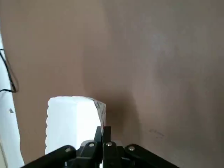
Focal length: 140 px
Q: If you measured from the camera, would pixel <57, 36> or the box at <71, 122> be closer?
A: The box at <71, 122>.
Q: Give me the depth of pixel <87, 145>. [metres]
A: 0.107 m.
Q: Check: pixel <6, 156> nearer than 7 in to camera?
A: No.
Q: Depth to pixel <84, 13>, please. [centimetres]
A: 23.4 cm.
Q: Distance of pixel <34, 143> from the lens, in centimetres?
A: 34.4 cm.
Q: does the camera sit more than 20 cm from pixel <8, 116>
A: Yes.
